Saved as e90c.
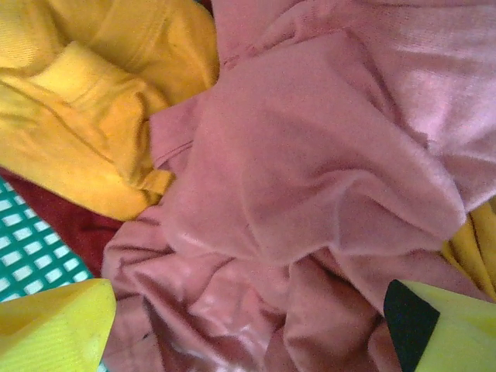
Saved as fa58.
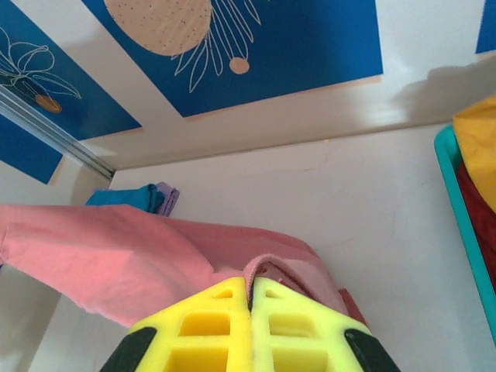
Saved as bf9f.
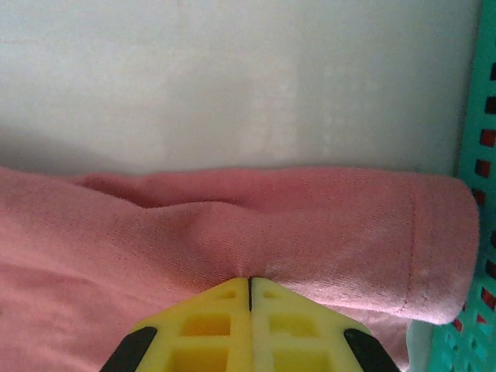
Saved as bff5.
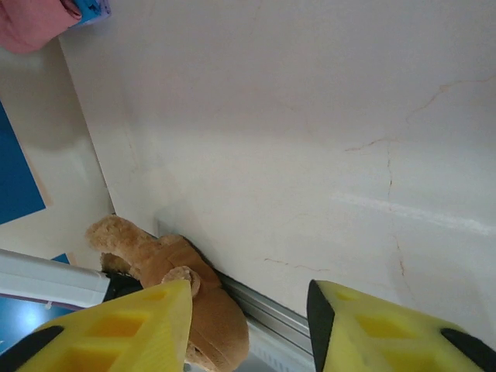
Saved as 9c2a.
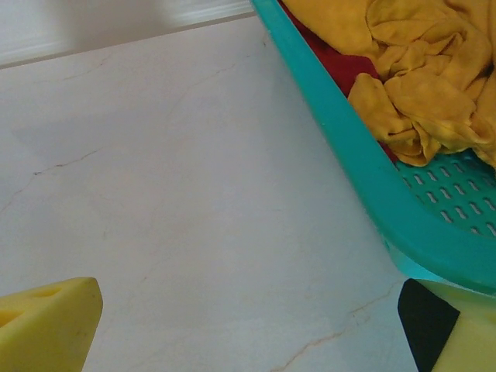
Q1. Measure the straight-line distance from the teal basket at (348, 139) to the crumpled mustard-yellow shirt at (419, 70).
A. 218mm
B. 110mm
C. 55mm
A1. B

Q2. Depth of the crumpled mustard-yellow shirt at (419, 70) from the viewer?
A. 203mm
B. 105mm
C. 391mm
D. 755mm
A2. A

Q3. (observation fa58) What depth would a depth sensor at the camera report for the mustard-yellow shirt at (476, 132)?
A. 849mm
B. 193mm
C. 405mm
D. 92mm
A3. C

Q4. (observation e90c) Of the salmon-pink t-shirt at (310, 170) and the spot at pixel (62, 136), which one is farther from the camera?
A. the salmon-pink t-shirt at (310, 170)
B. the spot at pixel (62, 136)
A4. B

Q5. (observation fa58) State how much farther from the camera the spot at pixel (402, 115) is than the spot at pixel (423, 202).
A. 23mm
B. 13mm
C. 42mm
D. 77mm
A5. D

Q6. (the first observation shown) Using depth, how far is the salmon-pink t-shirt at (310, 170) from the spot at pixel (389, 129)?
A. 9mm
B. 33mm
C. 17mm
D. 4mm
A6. B

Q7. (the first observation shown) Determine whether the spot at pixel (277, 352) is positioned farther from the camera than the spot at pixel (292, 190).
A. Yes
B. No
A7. A

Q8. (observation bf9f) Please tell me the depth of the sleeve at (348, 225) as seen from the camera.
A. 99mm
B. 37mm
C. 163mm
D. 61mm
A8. A

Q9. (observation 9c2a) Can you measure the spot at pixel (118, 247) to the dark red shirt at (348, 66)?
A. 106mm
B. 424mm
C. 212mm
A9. C

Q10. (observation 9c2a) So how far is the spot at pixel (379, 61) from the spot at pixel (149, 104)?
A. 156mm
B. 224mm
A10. B

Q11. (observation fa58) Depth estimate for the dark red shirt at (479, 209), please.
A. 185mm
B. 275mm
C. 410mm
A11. C

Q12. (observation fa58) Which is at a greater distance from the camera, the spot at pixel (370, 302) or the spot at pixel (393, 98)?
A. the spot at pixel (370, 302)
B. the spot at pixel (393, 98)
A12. B

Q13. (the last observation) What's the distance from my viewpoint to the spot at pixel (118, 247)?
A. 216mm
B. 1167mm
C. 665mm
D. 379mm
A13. A

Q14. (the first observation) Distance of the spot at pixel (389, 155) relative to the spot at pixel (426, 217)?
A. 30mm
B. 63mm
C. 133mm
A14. A

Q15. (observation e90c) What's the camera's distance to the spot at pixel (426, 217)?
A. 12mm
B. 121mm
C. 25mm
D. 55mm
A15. B

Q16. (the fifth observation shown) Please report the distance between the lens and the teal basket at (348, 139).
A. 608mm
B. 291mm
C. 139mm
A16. C

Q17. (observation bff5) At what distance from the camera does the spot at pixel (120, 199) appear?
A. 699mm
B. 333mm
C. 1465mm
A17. A

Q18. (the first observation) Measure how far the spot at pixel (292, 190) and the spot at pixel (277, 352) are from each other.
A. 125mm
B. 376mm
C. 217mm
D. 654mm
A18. A

